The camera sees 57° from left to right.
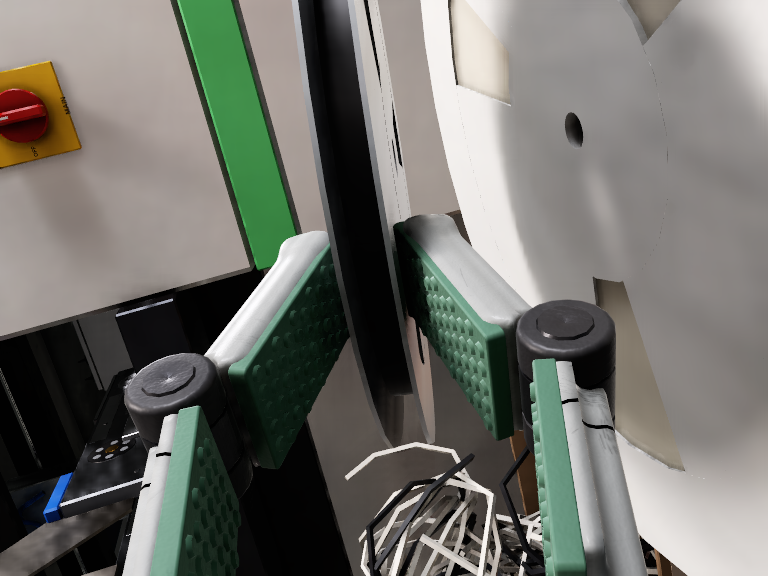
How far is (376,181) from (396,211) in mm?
48

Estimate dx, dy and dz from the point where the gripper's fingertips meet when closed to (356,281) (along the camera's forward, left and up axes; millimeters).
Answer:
(8, 5, 2)

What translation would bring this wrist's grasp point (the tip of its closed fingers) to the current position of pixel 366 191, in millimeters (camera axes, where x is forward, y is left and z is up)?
(-6, 2, 21)

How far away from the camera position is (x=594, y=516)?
8.4cm

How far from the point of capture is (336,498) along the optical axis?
971 millimetres

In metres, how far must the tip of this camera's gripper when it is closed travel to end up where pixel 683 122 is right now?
0.094

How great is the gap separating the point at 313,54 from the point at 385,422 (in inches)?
3.66

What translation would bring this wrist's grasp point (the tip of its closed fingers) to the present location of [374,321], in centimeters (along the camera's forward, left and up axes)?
(1.0, 0.0, -0.7)

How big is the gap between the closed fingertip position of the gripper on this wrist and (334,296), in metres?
0.009

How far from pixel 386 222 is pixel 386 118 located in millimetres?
73

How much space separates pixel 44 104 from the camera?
0.648 metres

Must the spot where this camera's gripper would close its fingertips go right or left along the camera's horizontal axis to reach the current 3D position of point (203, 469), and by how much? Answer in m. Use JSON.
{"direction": "left", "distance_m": 0.026}

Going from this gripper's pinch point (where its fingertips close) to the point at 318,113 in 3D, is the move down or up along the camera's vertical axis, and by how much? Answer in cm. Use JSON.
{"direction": "up", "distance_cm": 3.6}

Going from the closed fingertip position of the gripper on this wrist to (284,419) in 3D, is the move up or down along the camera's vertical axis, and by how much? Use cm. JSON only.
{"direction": "down", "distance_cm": 2.4}

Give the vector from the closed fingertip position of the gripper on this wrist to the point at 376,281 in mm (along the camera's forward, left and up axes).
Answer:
(3, 0, 2)

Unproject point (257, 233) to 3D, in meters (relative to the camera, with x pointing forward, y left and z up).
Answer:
(0.721, 0.129, 0.056)

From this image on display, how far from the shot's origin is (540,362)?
0.358 ft

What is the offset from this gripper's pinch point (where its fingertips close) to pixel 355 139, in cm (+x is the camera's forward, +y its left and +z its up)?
(-0.8, 0.4, 3.2)

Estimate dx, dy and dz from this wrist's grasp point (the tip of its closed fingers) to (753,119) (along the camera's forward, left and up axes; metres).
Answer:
(0.000, -0.085, 0.038)

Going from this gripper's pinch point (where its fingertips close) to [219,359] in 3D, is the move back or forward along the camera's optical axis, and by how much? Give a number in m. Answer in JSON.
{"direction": "back", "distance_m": 0.036}
